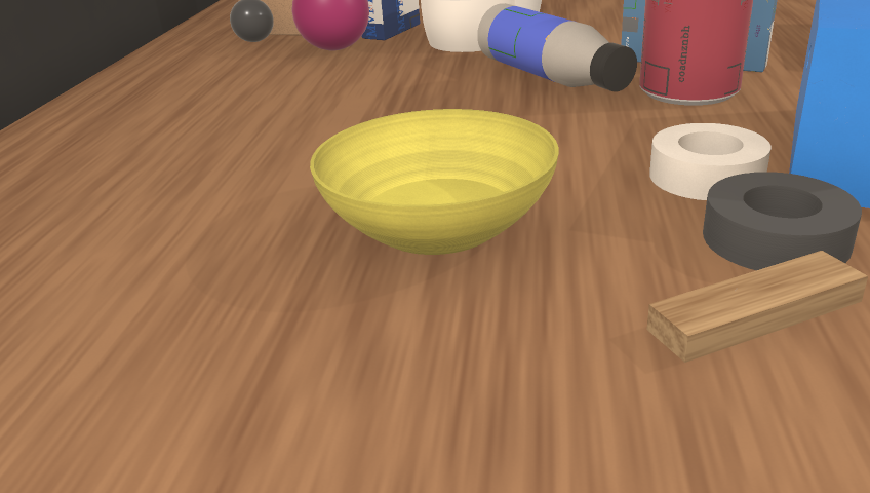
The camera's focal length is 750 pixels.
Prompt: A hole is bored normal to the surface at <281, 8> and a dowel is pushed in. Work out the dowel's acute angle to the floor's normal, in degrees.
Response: 90

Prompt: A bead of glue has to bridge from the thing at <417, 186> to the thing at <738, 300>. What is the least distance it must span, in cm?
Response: 7.0

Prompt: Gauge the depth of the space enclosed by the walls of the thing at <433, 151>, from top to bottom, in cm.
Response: 3.1

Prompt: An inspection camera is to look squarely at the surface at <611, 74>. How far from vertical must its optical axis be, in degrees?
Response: 90

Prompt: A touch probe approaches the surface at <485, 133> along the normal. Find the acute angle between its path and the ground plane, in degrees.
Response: 24

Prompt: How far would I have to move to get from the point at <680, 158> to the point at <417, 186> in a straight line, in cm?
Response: 13.4

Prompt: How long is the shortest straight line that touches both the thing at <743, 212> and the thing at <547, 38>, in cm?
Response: 16.0

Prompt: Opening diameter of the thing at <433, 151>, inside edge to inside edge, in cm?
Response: 11.2

